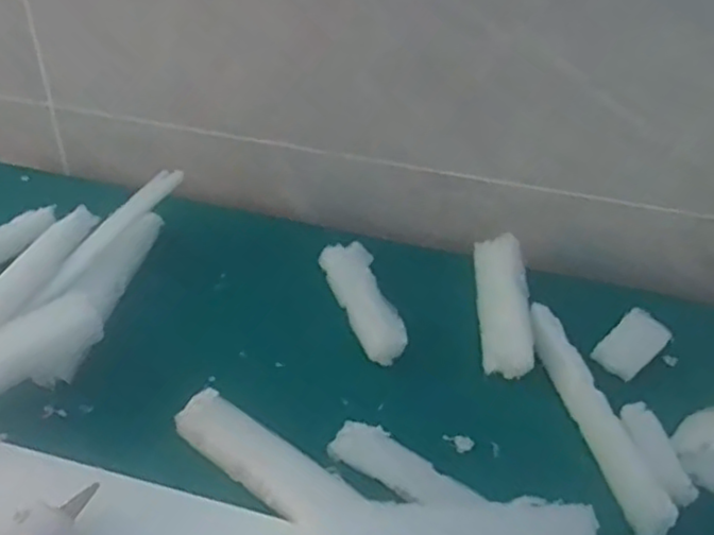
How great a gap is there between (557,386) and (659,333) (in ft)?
0.317

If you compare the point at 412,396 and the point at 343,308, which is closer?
the point at 412,396

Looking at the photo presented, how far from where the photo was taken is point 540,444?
47.6cm

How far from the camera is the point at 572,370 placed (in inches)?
19.68

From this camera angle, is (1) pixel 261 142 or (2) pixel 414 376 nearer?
(2) pixel 414 376

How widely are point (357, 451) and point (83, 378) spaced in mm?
190

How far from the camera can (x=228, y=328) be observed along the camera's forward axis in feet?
1.771

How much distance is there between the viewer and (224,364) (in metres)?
0.516

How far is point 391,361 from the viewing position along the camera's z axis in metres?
0.519

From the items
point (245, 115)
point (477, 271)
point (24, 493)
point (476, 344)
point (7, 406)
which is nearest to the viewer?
point (24, 493)

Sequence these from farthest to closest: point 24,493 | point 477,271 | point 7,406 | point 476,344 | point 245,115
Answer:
point 245,115, point 477,271, point 476,344, point 7,406, point 24,493

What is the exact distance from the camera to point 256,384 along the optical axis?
507 mm

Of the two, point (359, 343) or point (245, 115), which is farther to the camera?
point (245, 115)

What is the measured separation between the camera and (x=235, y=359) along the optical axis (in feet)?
1.707

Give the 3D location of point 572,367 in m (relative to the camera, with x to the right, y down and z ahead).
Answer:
(0.144, 0.067, 0.501)

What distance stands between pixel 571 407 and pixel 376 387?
12.8 cm

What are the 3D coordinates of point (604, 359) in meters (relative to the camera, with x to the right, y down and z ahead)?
(0.174, 0.065, 0.527)

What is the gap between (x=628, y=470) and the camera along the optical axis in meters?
0.449

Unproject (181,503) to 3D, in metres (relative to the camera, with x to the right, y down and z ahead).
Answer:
(-0.096, 0.129, 0.409)

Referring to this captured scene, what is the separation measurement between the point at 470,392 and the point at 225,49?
1.121ft

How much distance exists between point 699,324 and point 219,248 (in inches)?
14.85

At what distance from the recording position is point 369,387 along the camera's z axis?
50.6 centimetres

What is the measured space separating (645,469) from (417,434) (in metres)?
0.138
